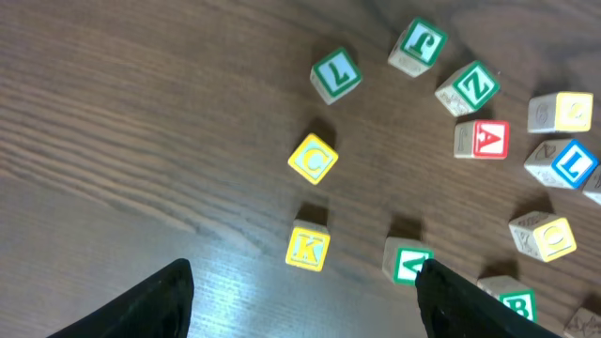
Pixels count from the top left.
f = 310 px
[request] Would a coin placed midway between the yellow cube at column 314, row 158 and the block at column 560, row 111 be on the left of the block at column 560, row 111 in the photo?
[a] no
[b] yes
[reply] [b]
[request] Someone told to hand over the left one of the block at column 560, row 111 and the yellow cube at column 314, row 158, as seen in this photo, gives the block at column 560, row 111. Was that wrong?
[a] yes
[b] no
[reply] [a]
